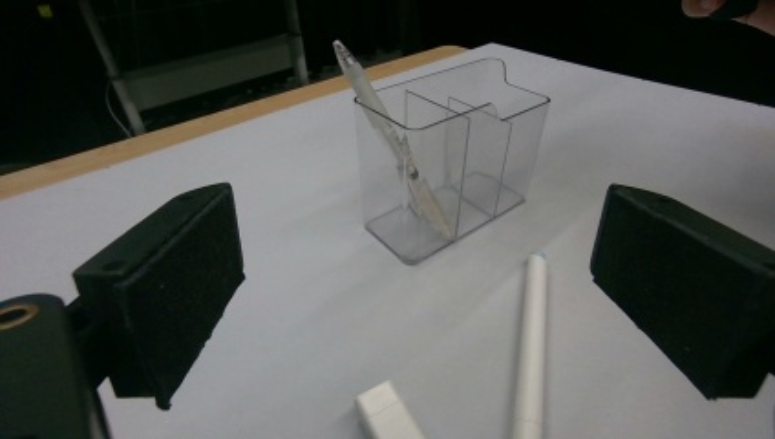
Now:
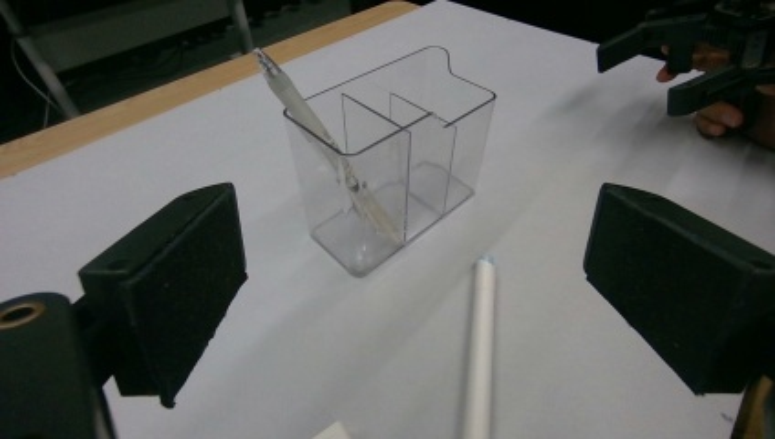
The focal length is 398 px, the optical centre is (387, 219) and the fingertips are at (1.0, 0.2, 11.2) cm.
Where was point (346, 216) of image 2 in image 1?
[401, 212]
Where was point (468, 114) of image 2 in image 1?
[523, 112]
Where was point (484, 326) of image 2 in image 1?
[536, 312]
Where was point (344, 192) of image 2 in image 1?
[402, 182]
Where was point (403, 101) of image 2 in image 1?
[460, 103]
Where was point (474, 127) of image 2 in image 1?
[527, 128]
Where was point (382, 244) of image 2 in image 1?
[434, 237]
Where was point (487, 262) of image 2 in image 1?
[539, 257]
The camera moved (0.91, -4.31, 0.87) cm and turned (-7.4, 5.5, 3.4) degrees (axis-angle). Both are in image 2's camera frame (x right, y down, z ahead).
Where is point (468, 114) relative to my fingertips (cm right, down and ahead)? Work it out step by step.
Match in image 1: (523, 112)
Lens distortion: small
Without the rotation = (523, 112) rotated by (7.4, -5.5, -3.4) degrees = (478, 51)
Parallax in y = 51 - 114 = -63 px
Pixels from centre = 51 - 219 = -168 px
Depth = (focal length * move down - pixels from centre * move ahead) / parallax = (398 * (-4.31) - (-168) * 0.87) / (-63) = (-1715.38 - (-146.16)) / (-63) = -1569.22 / (-63) = 24.9 cm
Right of the camera = (x - centre x) * depth / focal length = (468 - 387) * 24.9 / 398 = 5.1 cm
Down from the camera = (y - centre y) * depth / focal length = (114 - 219) * 24.9 / 398 = -6.6 cm
From the fingertips = (right, down, depth) - fingertips = (5.1, -6.6, 24.9) - (1.0, 0.2, 11.2) = (4.1, -6.8, 13.7) cm
If I closed now, would that point be between the fingertips? no
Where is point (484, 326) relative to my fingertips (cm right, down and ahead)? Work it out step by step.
Match in image 1: (536, 312)
Lens distortion: small
Without the rotation = (536, 312) rotated by (7.4, -5.5, -3.4) degrees = (495, 250)
Parallax in y = 250 - 326 = -76 px
Pixels from centre = 250 - 219 = 31 px
Depth = (focal length * move down - pixels from centre * move ahead) / parallax = (398 * (-4.31) - 31 * 0.87) / (-76) = (-1715.38 - 26.97) / (-76) = -1742.35 / (-76) = 22.9 cm
Right of the camera = (x - centre x) * depth / focal length = (484 - 387) * 22.9 / 398 = 5.6 cm
Down from the camera = (y - centre y) * depth / focal length = (326 - 219) * 22.9 / 398 = 6.2 cm
From the fingertips = (right, down, depth) - fingertips = (5.6, 6.2, 22.9) - (1.0, 0.2, 11.2) = (4.6, 6.0, 11.7) cm
If I closed now, would that point be between the fingertips? no
